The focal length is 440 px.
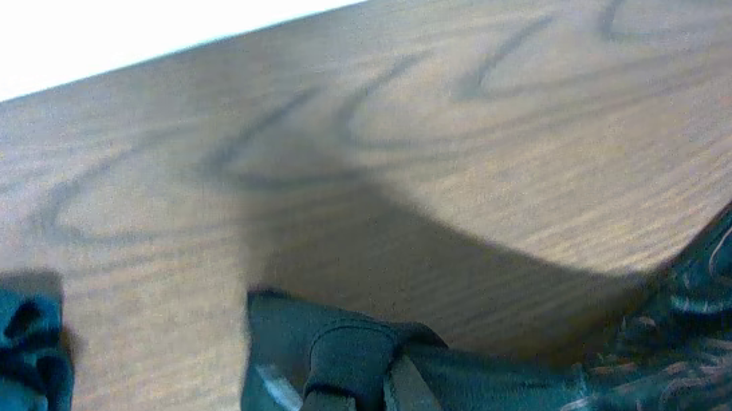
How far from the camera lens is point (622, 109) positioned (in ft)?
1.10

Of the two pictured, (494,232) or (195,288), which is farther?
(494,232)

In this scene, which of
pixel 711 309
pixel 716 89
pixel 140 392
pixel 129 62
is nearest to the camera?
pixel 140 392

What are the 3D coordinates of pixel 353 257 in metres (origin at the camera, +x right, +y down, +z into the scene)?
(-0.008, 0.035, 0.290)

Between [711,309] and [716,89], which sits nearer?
[711,309]

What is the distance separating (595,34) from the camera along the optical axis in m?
0.35

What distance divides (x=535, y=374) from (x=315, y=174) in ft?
0.62

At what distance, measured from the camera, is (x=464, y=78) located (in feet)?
1.10

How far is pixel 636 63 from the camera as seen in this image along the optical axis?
0.35m

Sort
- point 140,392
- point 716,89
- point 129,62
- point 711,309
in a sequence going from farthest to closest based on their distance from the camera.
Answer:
point 716,89 > point 129,62 > point 711,309 > point 140,392

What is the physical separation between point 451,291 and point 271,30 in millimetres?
235

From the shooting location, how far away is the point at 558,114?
0.33 meters

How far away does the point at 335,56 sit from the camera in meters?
0.33

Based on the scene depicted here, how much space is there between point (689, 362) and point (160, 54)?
41.6 cm

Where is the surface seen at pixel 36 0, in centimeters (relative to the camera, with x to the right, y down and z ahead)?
(-18.8, -11.7, 25.0)

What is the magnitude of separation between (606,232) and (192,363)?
0.29 metres

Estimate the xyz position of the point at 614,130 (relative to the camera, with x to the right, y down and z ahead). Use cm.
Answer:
(19.1, -5.8, 33.1)

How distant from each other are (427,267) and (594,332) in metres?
0.12

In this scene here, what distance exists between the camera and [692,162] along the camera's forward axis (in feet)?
1.07

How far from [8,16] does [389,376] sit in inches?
12.14

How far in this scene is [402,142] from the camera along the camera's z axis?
12.43 inches

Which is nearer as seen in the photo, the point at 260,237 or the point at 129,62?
the point at 260,237

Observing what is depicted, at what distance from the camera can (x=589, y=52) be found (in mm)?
349
